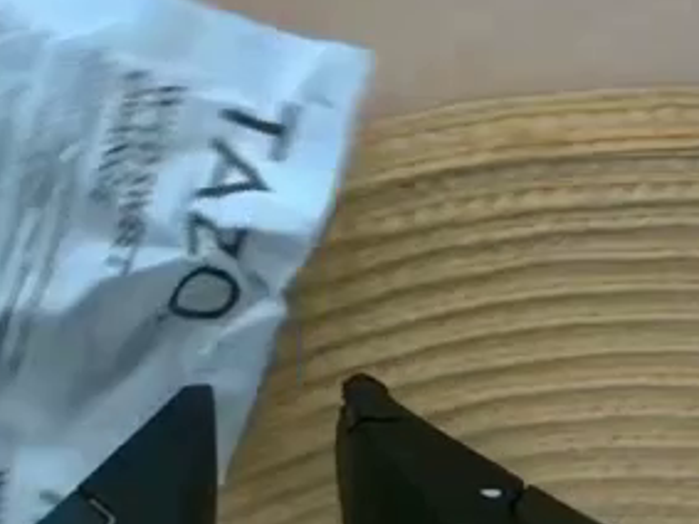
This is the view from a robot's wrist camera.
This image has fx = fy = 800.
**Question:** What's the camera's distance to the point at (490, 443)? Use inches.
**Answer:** 5.1 inches.

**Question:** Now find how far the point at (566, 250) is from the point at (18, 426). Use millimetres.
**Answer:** 81 millimetres.

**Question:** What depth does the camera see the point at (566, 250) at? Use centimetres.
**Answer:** 12.3 centimetres.

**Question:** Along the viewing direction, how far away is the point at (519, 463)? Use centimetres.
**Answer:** 13.1 centimetres.

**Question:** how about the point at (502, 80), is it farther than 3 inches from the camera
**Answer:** Yes.

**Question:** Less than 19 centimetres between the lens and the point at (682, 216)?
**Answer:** Yes.

